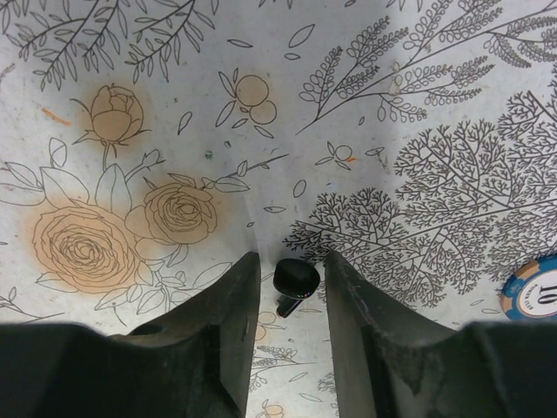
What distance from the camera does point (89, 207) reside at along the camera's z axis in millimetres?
138

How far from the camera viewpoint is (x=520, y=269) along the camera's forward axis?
0.508ft

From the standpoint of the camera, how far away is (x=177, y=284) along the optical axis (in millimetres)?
156

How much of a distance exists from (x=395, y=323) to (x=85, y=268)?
4.96 inches

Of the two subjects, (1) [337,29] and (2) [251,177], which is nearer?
(1) [337,29]

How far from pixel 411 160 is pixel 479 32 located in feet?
0.14

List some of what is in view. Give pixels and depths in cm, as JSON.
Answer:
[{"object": "flower-printed cloth", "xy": [444, 131], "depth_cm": 12.5}]

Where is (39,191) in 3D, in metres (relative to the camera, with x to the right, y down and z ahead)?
(-0.084, -0.006, 0.135)

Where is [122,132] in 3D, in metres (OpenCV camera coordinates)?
(-0.051, -0.025, 0.125)

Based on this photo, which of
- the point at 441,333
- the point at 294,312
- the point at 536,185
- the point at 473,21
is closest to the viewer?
the point at 441,333

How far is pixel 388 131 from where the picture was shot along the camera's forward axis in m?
0.13

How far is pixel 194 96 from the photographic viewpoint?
0.12m

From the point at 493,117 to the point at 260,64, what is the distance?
79 millimetres

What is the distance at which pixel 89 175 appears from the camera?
0.433 ft

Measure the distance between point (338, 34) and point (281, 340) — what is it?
13.0cm

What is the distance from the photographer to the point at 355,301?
0.297 ft

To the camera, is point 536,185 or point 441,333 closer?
point 441,333

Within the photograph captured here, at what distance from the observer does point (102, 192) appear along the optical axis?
0.14m
